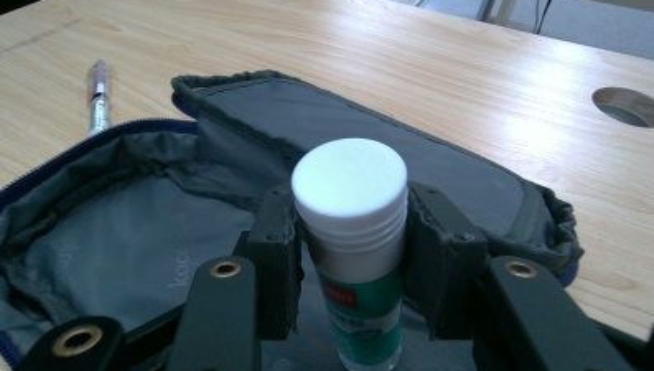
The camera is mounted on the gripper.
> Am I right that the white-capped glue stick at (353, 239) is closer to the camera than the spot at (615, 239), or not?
Yes
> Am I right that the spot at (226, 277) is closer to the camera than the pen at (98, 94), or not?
Yes
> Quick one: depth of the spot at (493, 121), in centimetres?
Roughly 25.5 cm
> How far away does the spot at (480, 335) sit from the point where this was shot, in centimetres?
Roughly 7.2 cm
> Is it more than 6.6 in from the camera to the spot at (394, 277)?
No
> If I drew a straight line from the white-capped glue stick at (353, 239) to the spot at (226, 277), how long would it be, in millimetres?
Roughly 28 mm
